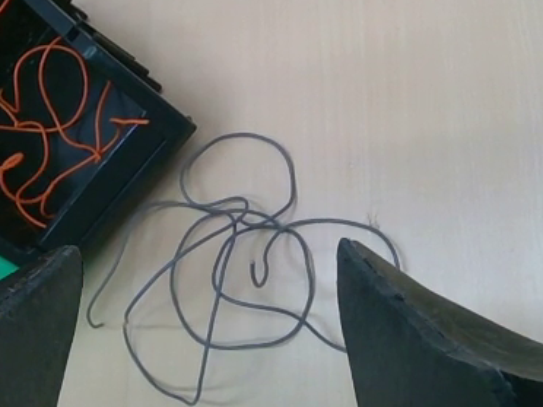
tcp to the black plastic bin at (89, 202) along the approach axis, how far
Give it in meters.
0.112
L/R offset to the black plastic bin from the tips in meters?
left: 0.069
